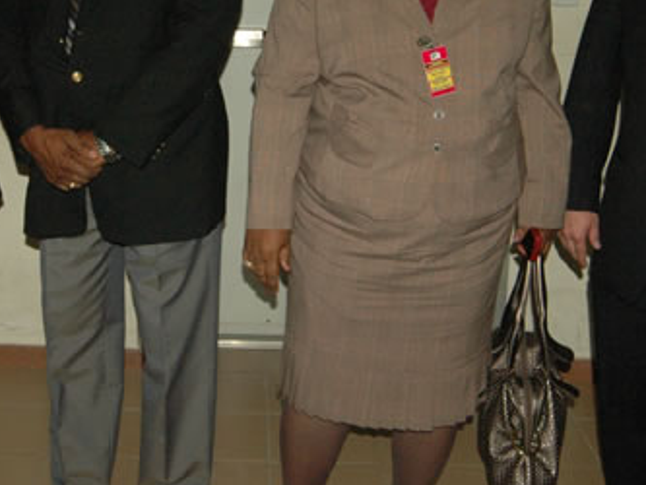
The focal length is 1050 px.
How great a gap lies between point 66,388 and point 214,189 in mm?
666

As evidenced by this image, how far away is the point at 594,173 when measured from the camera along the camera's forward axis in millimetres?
2643

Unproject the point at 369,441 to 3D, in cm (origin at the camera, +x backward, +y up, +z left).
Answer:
(-354, -64, -14)

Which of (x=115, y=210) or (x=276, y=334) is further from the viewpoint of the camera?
(x=276, y=334)

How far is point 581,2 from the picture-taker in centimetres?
373

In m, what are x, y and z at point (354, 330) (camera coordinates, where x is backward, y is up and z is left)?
(-2.43, -0.20, -0.07)

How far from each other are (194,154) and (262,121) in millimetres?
229

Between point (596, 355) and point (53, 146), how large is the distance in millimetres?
1447

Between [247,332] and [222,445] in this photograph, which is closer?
[222,445]

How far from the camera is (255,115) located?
2.43 meters

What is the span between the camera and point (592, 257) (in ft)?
8.94

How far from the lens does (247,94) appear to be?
388cm

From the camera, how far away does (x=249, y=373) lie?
4.01 m

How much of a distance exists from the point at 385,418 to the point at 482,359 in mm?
282

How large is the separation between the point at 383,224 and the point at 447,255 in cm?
17

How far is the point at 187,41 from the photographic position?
2420mm

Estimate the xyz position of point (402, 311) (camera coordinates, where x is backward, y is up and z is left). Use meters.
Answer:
(-2.41, -0.15, -0.17)

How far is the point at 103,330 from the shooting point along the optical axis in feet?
8.93

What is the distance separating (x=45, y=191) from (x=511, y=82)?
1.14 meters

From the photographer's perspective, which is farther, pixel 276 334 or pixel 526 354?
pixel 276 334

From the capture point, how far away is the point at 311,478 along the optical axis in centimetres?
261

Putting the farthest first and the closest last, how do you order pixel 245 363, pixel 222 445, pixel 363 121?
pixel 245 363, pixel 222 445, pixel 363 121

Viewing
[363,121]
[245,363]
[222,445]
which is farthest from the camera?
[245,363]
